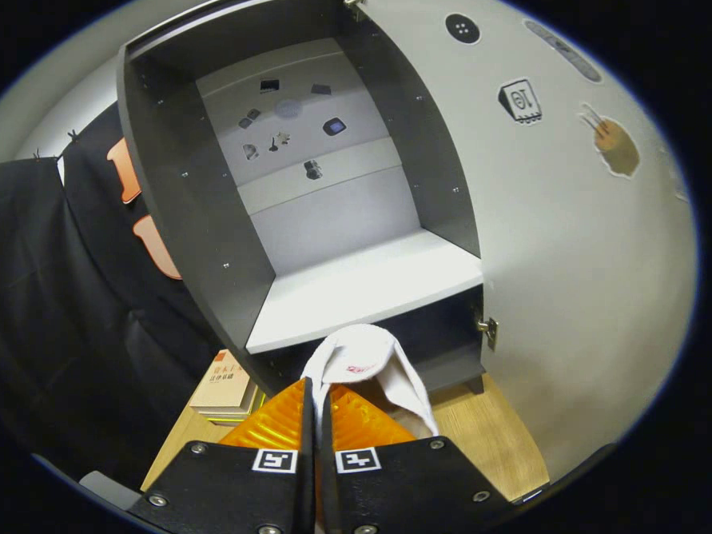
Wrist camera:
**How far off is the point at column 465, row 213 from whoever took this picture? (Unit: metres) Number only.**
0.310

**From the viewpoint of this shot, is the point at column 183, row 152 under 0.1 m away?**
No.

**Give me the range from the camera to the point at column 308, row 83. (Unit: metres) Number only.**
0.382

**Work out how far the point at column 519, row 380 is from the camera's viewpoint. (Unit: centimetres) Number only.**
23.9

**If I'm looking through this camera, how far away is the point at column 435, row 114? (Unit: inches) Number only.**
9.7

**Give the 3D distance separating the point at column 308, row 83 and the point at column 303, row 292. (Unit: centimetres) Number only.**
45.4

